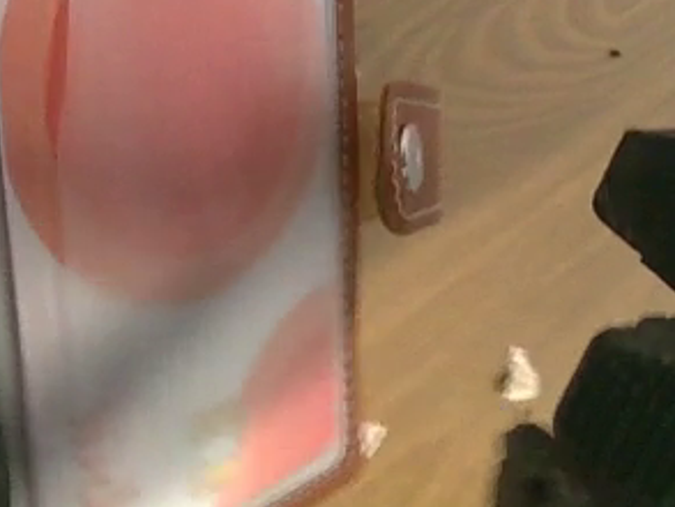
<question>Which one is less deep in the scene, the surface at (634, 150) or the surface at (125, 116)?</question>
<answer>The surface at (125, 116)</answer>
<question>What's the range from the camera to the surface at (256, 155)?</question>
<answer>5.3 in</answer>
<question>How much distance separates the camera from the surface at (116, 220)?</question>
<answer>4.5 in</answer>
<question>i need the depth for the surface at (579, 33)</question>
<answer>9.1 in</answer>
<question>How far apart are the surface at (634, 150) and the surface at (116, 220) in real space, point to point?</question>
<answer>3.0 in</answer>
